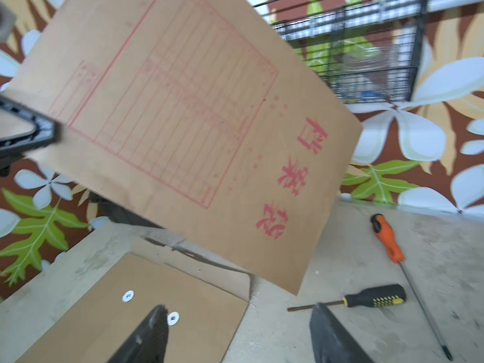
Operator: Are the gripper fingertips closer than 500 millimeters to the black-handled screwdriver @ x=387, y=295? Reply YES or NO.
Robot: YES
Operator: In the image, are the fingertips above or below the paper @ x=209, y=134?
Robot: Below
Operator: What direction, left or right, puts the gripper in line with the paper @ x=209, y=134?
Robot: Left
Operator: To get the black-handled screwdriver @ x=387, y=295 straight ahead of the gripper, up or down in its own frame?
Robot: Down
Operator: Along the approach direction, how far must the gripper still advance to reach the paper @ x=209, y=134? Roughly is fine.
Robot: 15 centimeters
